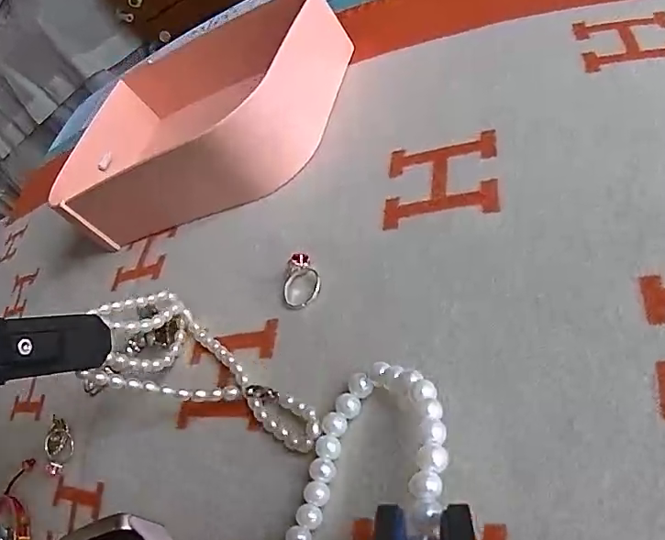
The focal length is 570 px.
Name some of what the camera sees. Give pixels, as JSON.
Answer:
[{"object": "big-pearl bracelet", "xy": [382, 450]}]

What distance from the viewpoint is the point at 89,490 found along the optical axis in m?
0.22

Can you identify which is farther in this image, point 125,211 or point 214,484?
point 125,211

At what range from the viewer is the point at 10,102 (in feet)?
4.55

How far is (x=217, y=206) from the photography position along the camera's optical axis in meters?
0.28

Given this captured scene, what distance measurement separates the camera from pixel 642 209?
0.16m

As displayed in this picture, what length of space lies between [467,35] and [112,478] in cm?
26.8

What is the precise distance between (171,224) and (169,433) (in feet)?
0.42

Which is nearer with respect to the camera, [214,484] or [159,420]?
[214,484]

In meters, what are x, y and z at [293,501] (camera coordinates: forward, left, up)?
(0.164, 0.013, -0.071)

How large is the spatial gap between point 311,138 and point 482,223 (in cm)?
10.9

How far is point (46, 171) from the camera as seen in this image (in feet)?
1.79

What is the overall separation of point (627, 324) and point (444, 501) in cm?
7.1

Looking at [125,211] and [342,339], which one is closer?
[342,339]

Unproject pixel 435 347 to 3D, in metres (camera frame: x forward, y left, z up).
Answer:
(0.169, -0.032, -0.024)

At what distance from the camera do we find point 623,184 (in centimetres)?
16.7

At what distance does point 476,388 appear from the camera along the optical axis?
154mm

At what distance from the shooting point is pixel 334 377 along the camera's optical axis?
18.4 cm
